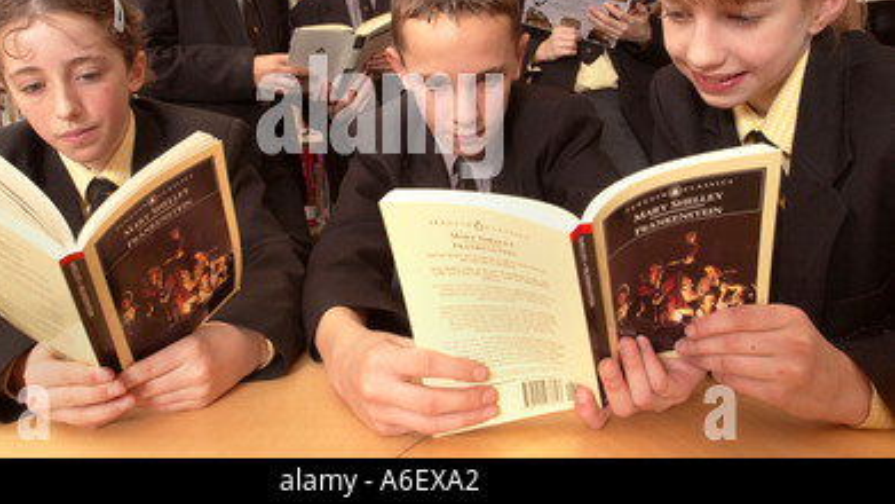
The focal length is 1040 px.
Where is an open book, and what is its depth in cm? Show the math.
Pixel: (582, 271)
Edge pixels: (408, 312), (774, 216)
Size in the image = sqrt((774 - 408)^2 + (312 - 216)^2) = 378 px
Physical size: about 24.8 cm
Distance = focal length * physical size / size in the image = 1040 * 24.8 / 378 = 68.2 cm
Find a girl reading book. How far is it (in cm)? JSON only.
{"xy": [65, 154], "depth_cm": 98.8}
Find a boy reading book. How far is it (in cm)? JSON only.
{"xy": [438, 152], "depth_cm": 99.7}
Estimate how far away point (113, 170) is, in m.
0.990
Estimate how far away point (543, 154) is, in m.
0.999
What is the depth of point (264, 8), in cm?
173.7
